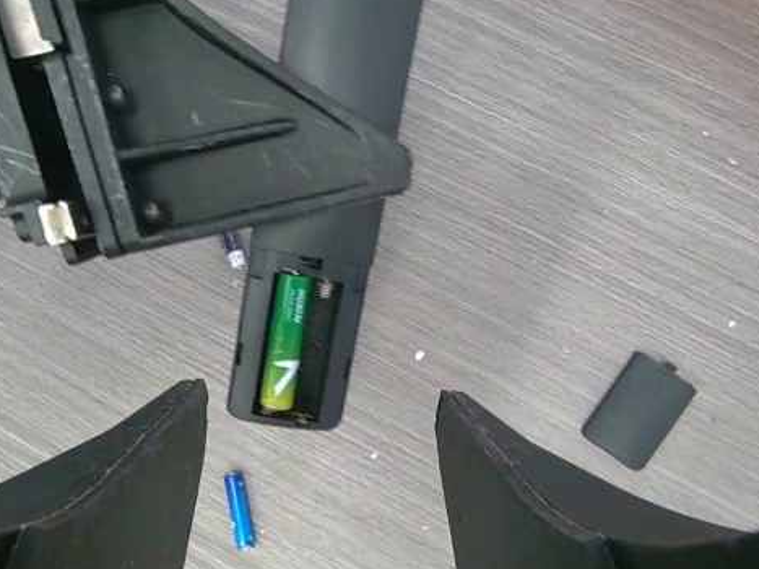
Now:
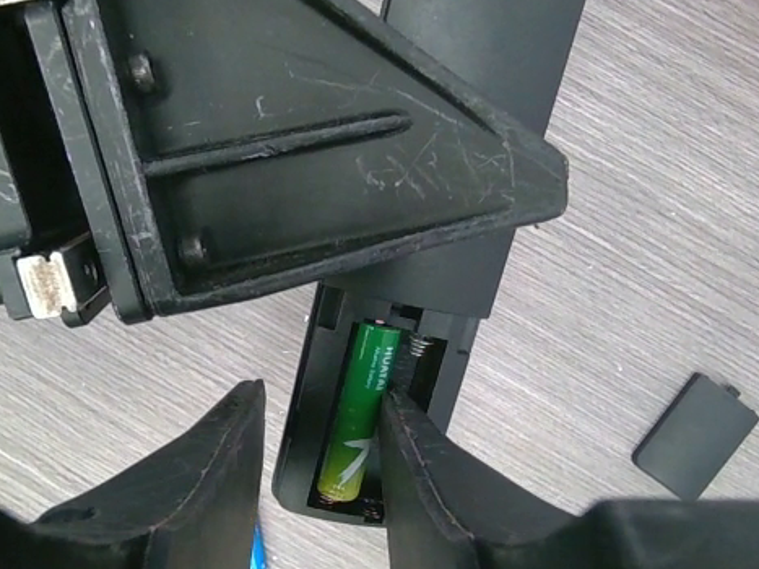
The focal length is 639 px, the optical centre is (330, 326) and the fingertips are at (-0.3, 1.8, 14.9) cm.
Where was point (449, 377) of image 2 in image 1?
[348, 312]
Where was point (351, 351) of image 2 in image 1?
[275, 295]
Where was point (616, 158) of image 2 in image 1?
[552, 165]
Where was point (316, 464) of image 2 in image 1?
[256, 381]
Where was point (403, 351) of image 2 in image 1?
[314, 294]
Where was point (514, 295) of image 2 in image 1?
[467, 287]
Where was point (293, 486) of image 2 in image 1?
[241, 399]
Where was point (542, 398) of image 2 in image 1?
[497, 379]
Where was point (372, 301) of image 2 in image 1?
[286, 256]
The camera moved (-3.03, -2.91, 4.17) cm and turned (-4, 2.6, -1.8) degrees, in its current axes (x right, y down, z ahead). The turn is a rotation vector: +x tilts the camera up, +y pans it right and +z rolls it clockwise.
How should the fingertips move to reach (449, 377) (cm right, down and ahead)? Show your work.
Match in image 1: (348, 312)
Lens distortion: small
Corrected for the turn = (348, 312) rotated by (4, -2.6, 1.8) degrees = (320, 267)
Disparity in x = 320 − 449 = -129 px
Pixels from centre = 320 − 330 = -10 px
Depth = (focal length × move right − pixels from centre × move ahead) ÷ disparity = (639 × (-3.03) − (-10) × 4.17) ÷ (-129) = (-1936.17 − (-41.7)) ÷ (-129) = -1894.47 ÷ (-129) = 14.7 cm
Right of the camera = (x − centre x) × depth ÷ focal length = (449 − 330) × 14.7 ÷ 639 = 2.7 cm
Down from the camera = (y − centre y) × depth ÷ focal length = (377 − 326) × 14.7 ÷ 639 = 1.2 cm
Offset = (right, down, depth) − fingertips = (2.7, 1.2, 14.7) − (-0.3, 1.8, 14.9) = (3.0, -0.6, -0.2) cm
Between the fingers? maybe
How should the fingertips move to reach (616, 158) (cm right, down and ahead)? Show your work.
Match in image 1: (552, 165)
Lens distortion: small
Corrected for the turn = (552, 165) rotated by (4, -2.6, 1.8) degrees = (530, 126)
Disparity in x = 530 − 616 = -86 px
Pixels from centre = 530 − 330 = 200 px
Depth = (focal length × move right − pixels from centre × move ahead) ÷ disparity = (639 × (-3.03) − 200 × 4.17) ÷ (-86) = (-1936.17 − 834) ÷ (-86) = -2770.17 ÷ (-86) = 32.2 cm
Right of the camera ≈ 14.6 cm
Down from the camera ≈ -8.5 cm
Offset = (right, down, depth) − fingertips = (14.6, -8.5, 32.2) − (-0.3, 1.8, 14.9) = (14.9, -10.3, 17.3) cm
Between the fingers? no
